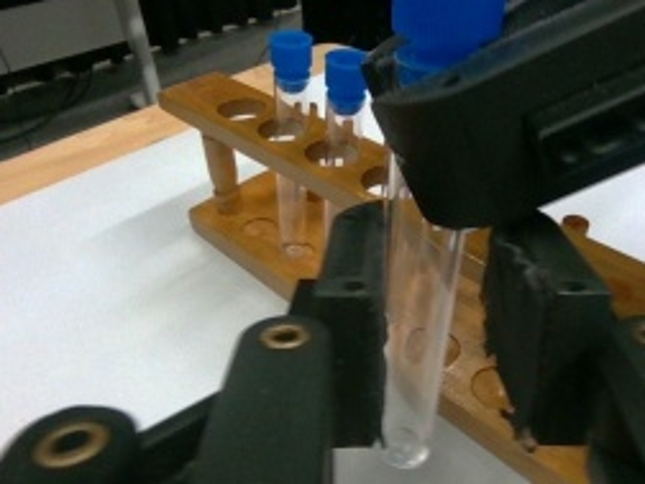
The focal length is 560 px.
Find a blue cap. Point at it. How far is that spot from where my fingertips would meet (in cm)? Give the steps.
Where the fingertips would meet: at (434, 268), depth ≈ 11.4 cm
Blue cap: at (346, 85), depth ≈ 19.4 cm
Forward = object depth - fingertip depth = 19.4 - 11.4 = 8.0 cm
Right of the fingertips ≈ -2.4 cm
Down from the fingertips ≈ -5.8 cm
Straight-line distance = √(forward² + right² + down²) = √(8.0² + (-2.4)² + (-5.8)²) = 10.2 cm
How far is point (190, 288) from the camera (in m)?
0.28
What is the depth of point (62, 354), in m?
0.25
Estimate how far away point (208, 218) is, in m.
0.30
